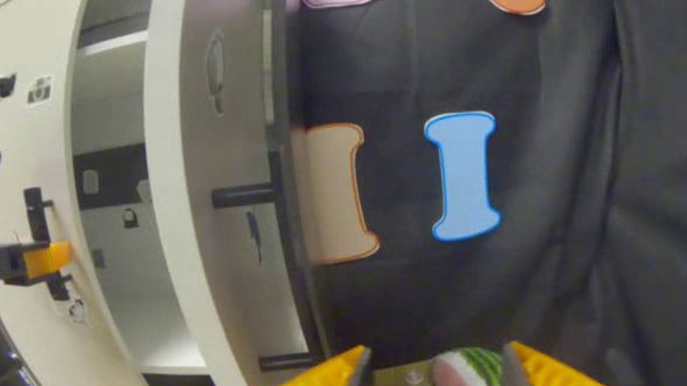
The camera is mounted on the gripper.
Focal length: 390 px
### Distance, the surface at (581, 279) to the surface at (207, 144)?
~82.4 cm

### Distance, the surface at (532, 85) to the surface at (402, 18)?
~29.5 cm

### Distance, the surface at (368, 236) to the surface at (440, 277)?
~17.4 cm

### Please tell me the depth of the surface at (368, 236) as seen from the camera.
I'd estimate 67.9 cm.

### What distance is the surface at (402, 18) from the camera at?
Estimated at 63.8 cm.

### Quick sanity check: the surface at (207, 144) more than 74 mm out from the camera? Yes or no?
yes

